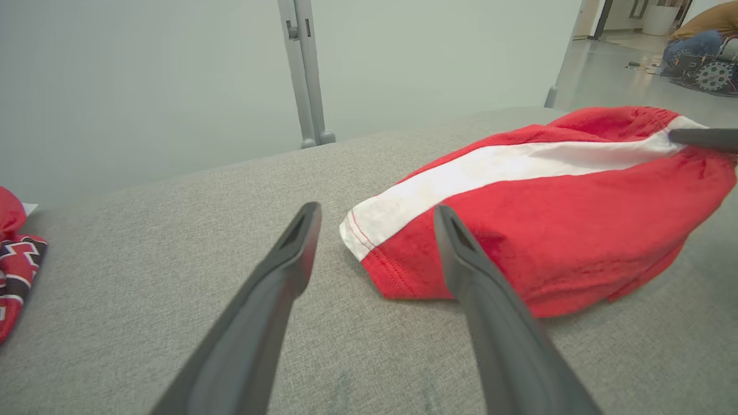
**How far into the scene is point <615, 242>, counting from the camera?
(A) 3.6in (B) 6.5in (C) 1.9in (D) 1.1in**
(B) 6.5in

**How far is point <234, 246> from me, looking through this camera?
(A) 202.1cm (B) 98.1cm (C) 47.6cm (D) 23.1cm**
(D) 23.1cm

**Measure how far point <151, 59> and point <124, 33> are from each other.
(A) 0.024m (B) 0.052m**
(B) 0.052m

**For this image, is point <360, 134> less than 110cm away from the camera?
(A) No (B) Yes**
(B) Yes

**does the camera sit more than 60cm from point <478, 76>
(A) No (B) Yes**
(B) Yes

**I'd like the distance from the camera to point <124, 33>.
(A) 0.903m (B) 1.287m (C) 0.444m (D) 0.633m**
(C) 0.444m

